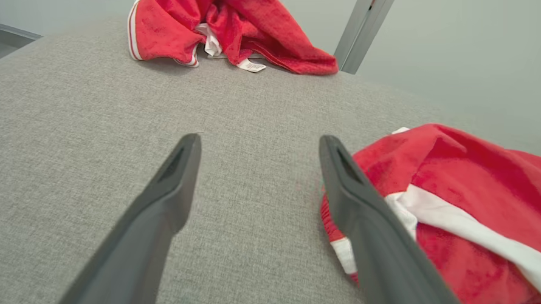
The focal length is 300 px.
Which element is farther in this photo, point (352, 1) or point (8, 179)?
point (352, 1)

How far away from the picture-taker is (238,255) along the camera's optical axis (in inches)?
7.42

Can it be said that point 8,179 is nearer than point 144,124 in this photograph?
Yes

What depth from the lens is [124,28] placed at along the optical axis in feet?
1.202

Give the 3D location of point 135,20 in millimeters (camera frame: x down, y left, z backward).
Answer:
(-137, 140, -289)

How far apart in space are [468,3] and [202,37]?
24.10 inches

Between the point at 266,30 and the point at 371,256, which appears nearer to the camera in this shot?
the point at 371,256

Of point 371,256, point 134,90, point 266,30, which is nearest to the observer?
point 371,256

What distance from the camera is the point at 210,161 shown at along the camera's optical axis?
23.2 cm

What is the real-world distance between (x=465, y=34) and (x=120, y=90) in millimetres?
732

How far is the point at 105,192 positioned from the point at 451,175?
242 mm

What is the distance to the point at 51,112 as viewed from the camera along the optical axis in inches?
8.94

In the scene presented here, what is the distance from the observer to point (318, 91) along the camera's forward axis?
35.7cm

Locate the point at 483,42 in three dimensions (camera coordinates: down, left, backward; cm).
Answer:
(-24.9, -48.2, -66.8)

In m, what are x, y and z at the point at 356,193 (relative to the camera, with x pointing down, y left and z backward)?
(0.011, -0.023, -0.083)

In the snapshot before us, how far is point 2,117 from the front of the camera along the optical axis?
0.699ft

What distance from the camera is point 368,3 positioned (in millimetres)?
647

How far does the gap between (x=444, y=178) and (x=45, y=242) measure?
0.258 meters

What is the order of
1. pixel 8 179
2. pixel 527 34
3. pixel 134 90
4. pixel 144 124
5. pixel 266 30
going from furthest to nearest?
pixel 527 34 → pixel 266 30 → pixel 134 90 → pixel 144 124 → pixel 8 179

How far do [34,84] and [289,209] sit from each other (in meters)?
0.252

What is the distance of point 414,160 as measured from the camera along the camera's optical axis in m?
0.192

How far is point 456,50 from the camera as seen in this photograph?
687mm

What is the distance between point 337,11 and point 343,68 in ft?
0.478
